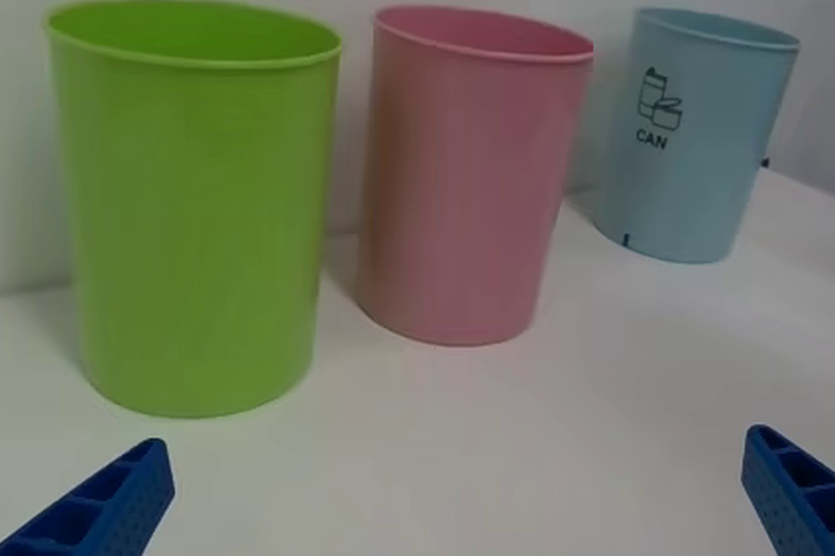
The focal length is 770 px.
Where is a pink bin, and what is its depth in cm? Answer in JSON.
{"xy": [462, 187], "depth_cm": 48.2}
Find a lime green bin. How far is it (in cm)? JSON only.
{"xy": [189, 217], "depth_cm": 39.1}
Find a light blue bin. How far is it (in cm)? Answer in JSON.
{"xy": [684, 138], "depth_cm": 65.1}
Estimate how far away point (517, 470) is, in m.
0.436
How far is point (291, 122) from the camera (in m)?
0.393
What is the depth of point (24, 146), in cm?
50.2
